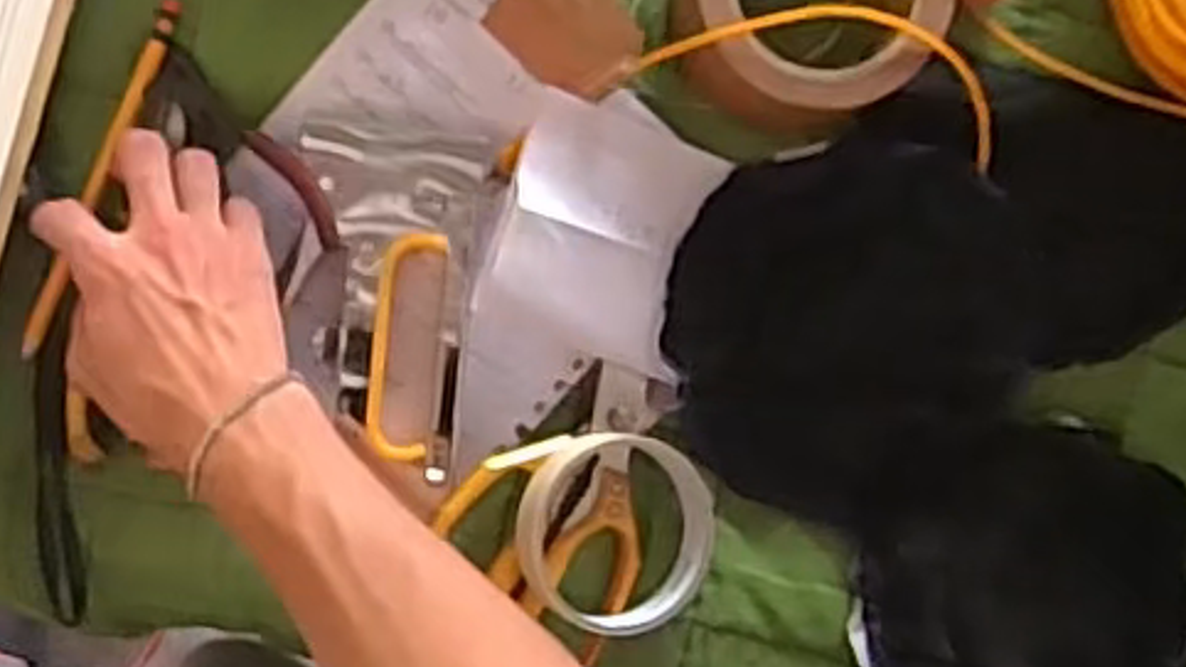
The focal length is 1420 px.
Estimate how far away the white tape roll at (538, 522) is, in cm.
60.5
